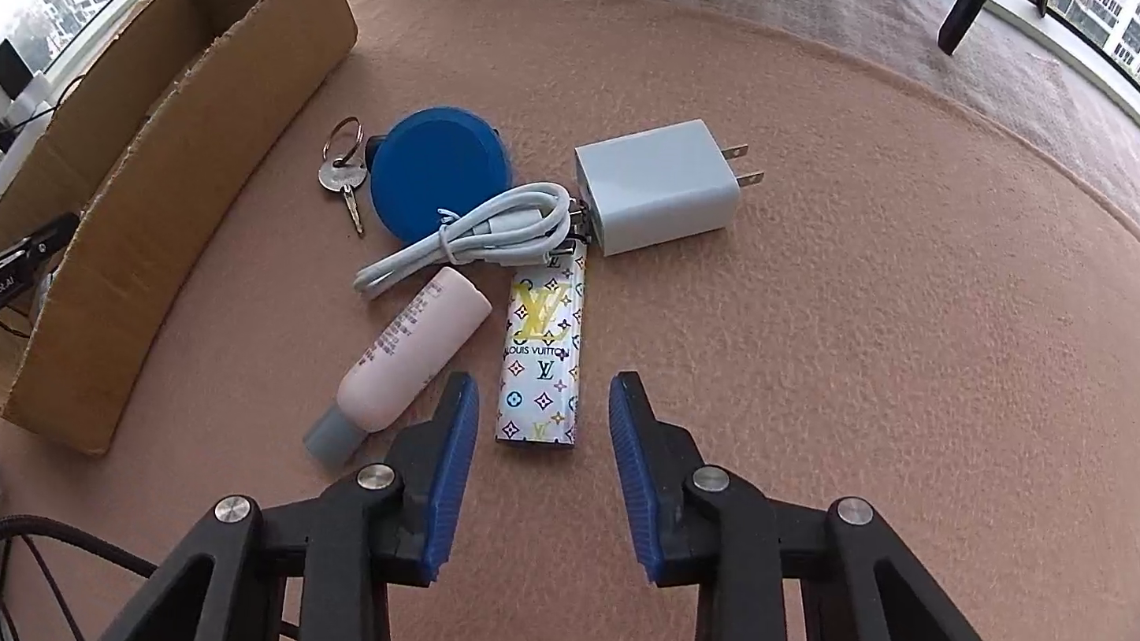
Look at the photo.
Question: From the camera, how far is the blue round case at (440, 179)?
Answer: approx. 158 millimeters

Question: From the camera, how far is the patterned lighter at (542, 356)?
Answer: approx. 137 millimeters

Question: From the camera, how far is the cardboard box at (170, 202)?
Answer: approx. 153 millimeters

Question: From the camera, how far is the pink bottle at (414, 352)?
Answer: approx. 134 millimeters

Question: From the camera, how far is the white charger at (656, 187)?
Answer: approx. 146 millimeters

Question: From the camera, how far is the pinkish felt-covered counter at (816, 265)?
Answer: approx. 151 millimeters

